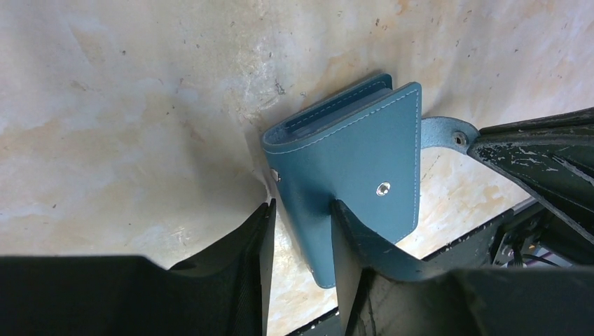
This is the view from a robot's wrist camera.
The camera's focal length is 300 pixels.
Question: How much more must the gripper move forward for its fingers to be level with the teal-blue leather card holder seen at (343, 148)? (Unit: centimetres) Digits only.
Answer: 1

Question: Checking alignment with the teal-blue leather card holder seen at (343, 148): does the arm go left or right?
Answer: right

